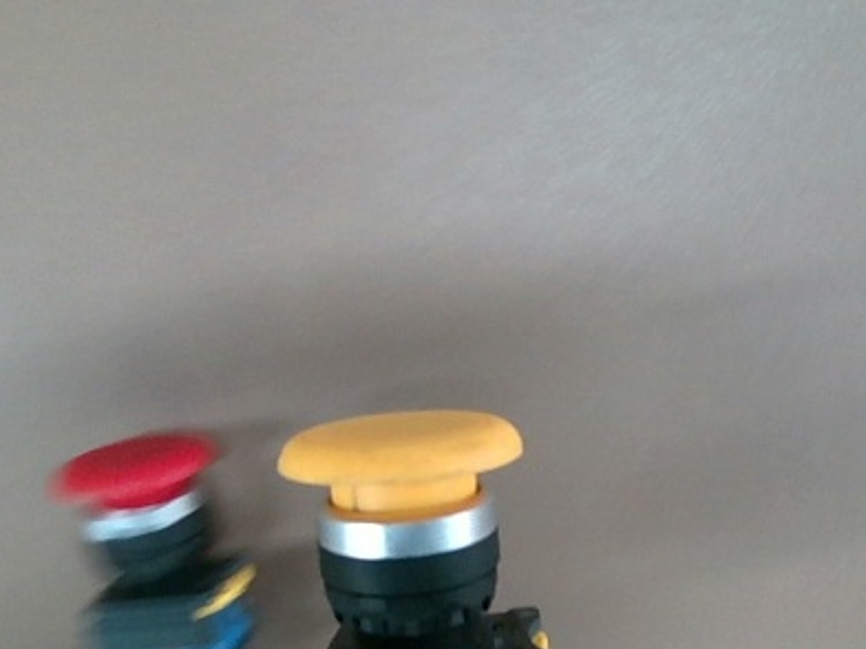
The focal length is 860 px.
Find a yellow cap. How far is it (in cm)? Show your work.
Pixel: (414, 462)
Edge pixels: (279, 464), (504, 464)
Apparent size = 504 - 279 = 225 px
Physical size ≈ 3.7 cm
Depth = focal length · physical size / apparent size = 860 · 3.7 / 225 = 14.1 cm
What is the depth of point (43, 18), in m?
0.218
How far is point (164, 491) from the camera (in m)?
0.223
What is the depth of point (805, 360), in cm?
23.5
